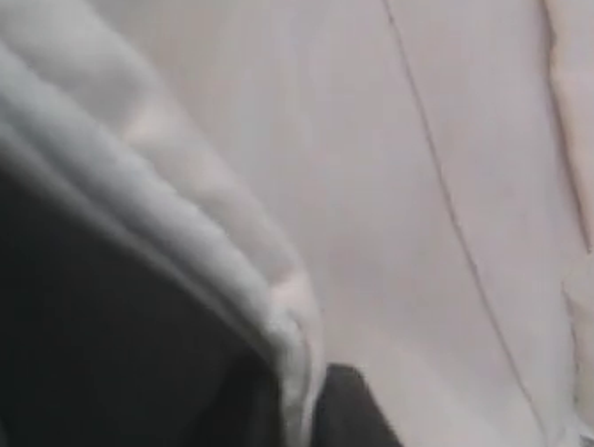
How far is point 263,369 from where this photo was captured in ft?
0.36

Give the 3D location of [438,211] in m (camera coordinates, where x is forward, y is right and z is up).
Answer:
(0.237, 0.039, 0.003)

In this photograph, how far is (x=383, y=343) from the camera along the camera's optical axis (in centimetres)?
21.6

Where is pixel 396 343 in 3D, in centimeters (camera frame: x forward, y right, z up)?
(21.9, 2.5, -3.0)

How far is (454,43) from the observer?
24.4cm

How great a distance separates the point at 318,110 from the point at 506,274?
0.08 m

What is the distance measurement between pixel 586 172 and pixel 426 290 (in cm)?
8.4

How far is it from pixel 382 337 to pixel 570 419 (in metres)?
0.08

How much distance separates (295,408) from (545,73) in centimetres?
19.5

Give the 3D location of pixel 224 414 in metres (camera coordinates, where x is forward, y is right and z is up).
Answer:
(0.100, -0.008, -0.022)

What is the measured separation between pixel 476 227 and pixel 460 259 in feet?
0.04

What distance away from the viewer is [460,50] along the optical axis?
24.5 centimetres

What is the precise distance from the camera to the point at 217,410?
10.1 centimetres

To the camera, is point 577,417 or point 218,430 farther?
point 577,417

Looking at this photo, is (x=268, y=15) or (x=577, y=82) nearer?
(x=268, y=15)

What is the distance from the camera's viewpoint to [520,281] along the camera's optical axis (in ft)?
0.83

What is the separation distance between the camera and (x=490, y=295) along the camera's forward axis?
245mm

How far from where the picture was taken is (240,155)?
204 mm

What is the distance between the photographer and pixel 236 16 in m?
0.20

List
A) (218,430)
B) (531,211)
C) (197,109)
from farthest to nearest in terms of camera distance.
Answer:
(531,211) → (197,109) → (218,430)

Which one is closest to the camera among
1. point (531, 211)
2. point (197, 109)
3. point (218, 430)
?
point (218, 430)

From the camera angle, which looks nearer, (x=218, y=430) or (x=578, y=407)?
(x=218, y=430)

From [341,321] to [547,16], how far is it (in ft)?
0.42
